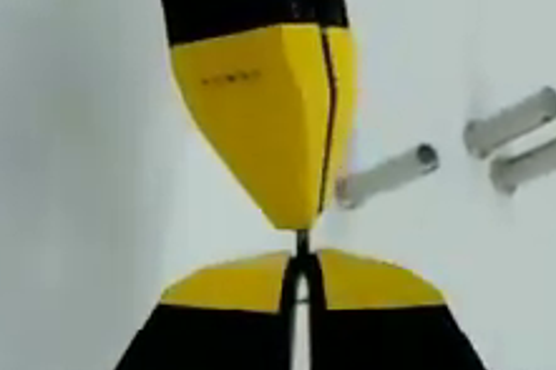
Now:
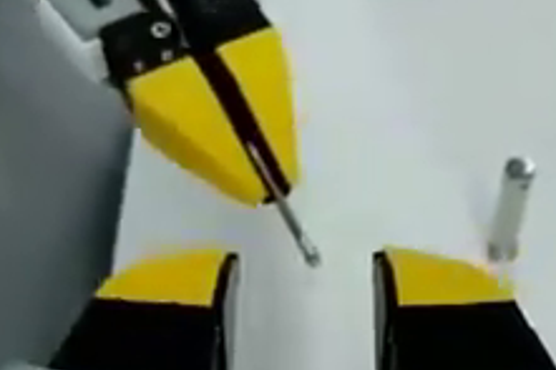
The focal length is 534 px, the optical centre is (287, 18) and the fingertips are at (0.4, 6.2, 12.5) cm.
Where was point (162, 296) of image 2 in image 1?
[227, 303]
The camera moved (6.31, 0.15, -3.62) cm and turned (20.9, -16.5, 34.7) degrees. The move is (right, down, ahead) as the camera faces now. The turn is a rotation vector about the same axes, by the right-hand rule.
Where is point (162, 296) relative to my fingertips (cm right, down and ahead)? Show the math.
Match in image 1: (227, 303)
Lens distortion: large, but it mostly cancels out here
Corrected for the turn = (227, 303) rotated by (-20.9, 16.5, -34.7) degrees = (705, 573)
Shift in x = 705 − 162 = 543 px
Pixels from centre = 705 − 287 = 418 px
Depth = (focal length × move right − pixels from centre × move ahead) ÷ shift = (534 × 6.31 − 418 × (-3.62)) ÷ 543 = (3369.54 − (-1513.16)) ÷ 543 = 4882.7 ÷ 543 = 9.0 cm
Right of the camera ≈ -2.4 cm
Down from the camera ≈ 5.3 cm
From the fingertips = (right, down, depth) − fingertips = (-2.4, 5.3, 9.0) − (0.4, 6.2, 12.5) = (-2.8, -0.9, -3.5) cm
Is that point where the fingertips would close? maybe
